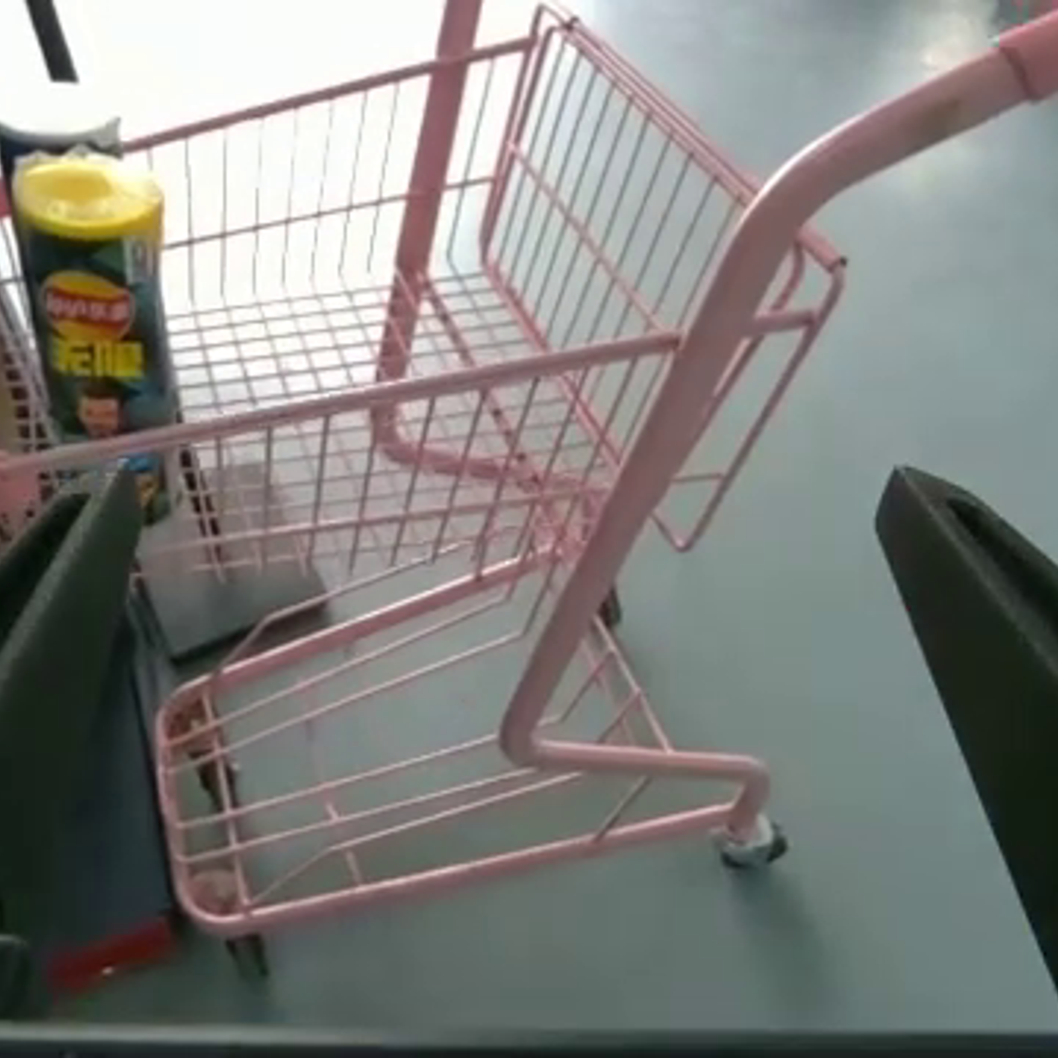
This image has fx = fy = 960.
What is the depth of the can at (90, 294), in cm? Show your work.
True size ~ 6.2 cm
Opposite edges: (31, 302), (157, 287)
Apparent size = sqrt((157 - 31)**2 + (302 - 287)**2) = 127 px
Depth = focal length * true size / apparent size = 960 * 6.2 / 127 = 46.9 cm
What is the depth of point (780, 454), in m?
1.52
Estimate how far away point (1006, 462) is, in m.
1.52
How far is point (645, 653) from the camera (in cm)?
128.6
